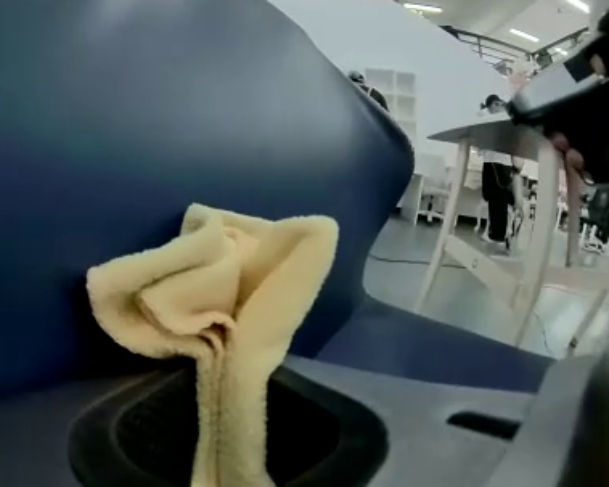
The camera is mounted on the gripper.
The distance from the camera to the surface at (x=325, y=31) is 289.0 centimeters.
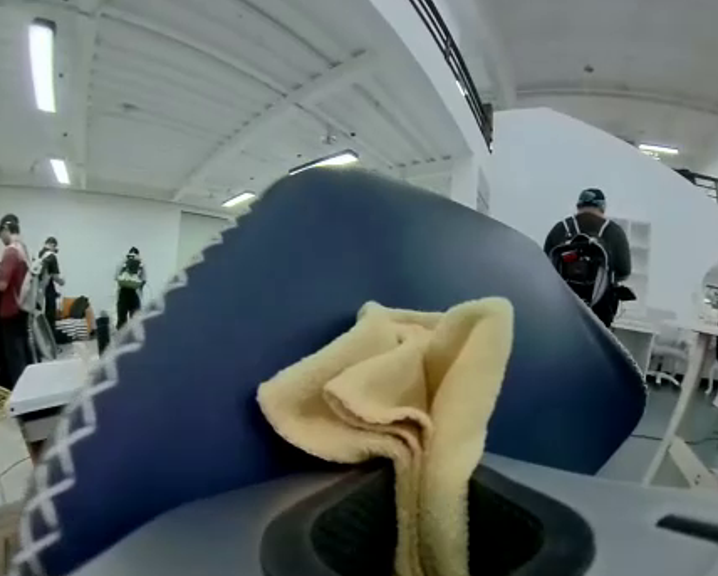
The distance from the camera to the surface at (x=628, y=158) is 207.6 centimeters.
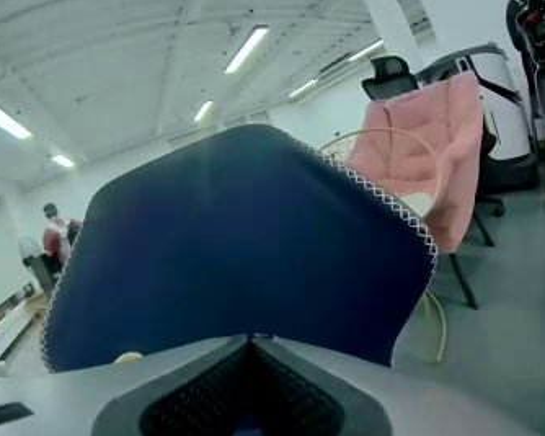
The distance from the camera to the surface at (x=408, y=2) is 302.7 centimeters.
